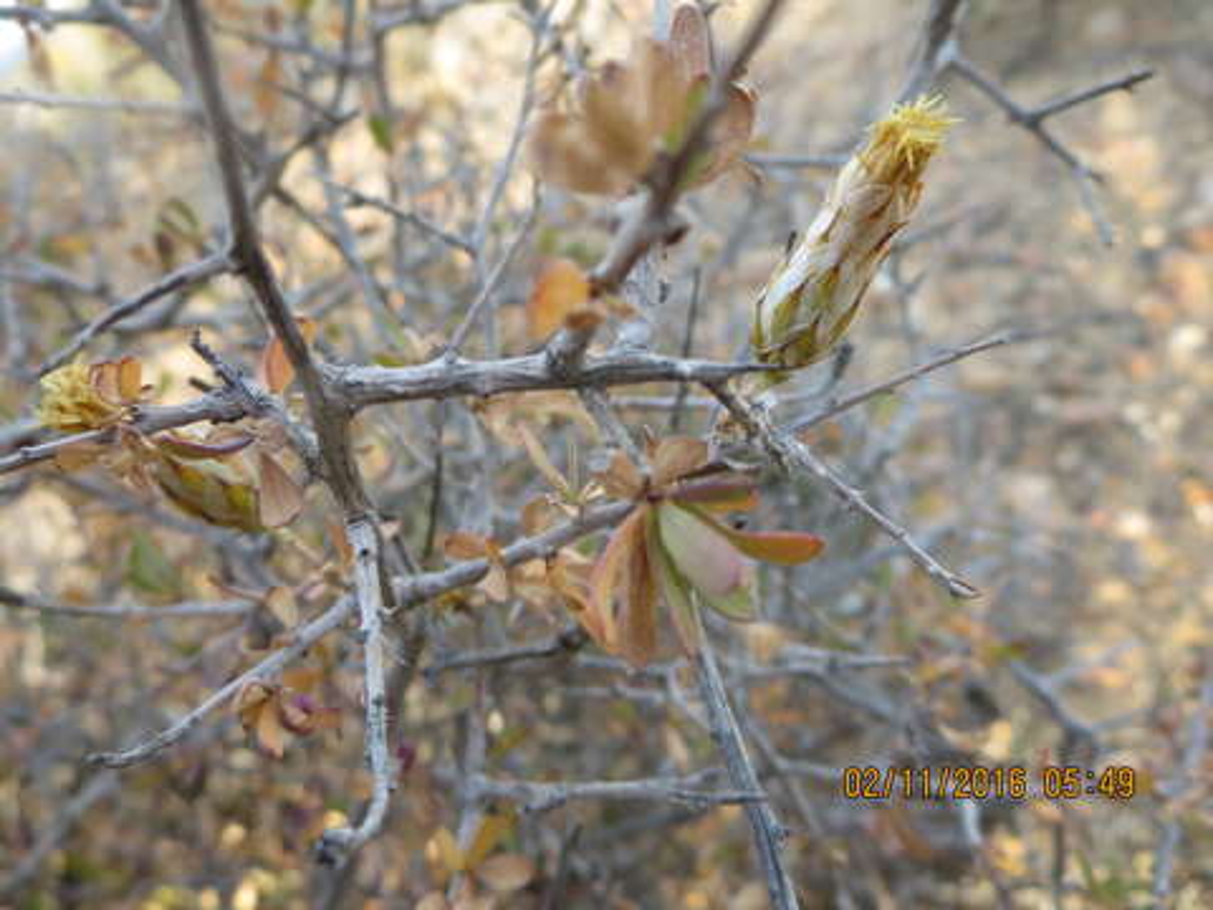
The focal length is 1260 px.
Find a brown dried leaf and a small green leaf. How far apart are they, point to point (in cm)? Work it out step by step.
Brown dried leaf: at (640, 607), depth: about 8.9 cm
Small green leaf: at (701, 552), depth: about 8.2 cm
Gap in the image plane: about 0.6 cm
Depth gap = 8.9 - 8.2 = 0.7 cm
Distance = sqrt(gap in the image plane^2 + depth gap^2) = sqrt(0.6^2 + 0.7^2) = 0.9 cm
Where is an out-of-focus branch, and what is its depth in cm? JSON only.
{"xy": [612, 789], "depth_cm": 12.6}
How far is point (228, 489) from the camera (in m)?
0.104
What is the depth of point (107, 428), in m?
0.096
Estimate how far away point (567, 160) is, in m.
0.075
